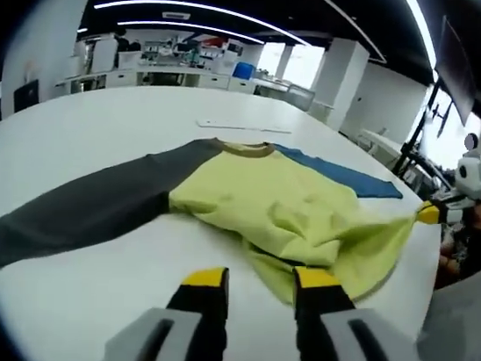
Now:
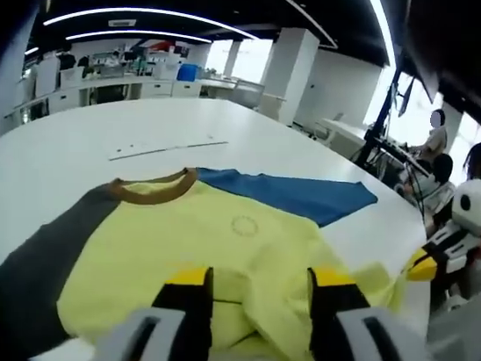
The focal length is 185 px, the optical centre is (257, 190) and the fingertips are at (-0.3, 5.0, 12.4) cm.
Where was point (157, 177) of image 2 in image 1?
[244, 143]
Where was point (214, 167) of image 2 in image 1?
[285, 145]
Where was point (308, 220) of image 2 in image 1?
[350, 189]
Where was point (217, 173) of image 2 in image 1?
[287, 149]
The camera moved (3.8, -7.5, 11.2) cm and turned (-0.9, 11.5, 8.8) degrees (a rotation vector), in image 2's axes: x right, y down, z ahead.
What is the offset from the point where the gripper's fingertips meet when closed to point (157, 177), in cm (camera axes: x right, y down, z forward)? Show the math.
Same point in image 1: (244, 143)
Lens distortion: too large to triangulate
Estimated depth ≈ 26.6 cm
Right of the camera ≈ -16.1 cm
Down from the camera ≈ -2.0 cm
Offset = (right, down, depth) - fingertips = (-16.1, -2.0, 26.6) - (-0.3, 5.0, 12.4) = (-15.8, -7.0, 14.2) cm
Between the fingers? no
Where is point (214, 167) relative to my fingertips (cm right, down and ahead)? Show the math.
Same point in image 1: (285, 145)
Lens distortion: small
Without the rotation = (285, 145) rotated by (0.9, -11.5, -8.8) degrees = (240, 141)
Parallax in x = 240 - 214 = 26 px
Pixels from centre = 240 - 257 = -17 px
Depth = (focal length * move right - pixels from centre * move ahead) / parallax = (185 * 3.8 - (-17) * 11.2) / 26 = (703 - (-190.4)) / 26 = 893.4 / 26 = 34.4 cm
Right of the camera ≈ -8.2 cm
Down from the camera ≈ -4.4 cm
Offset = (right, down, depth) - fingertips = (-8.2, -4.4, 34.4) - (-0.3, 5.0, 12.4) = (-7.9, -9.4, 22.0) cm
Between the fingers? no
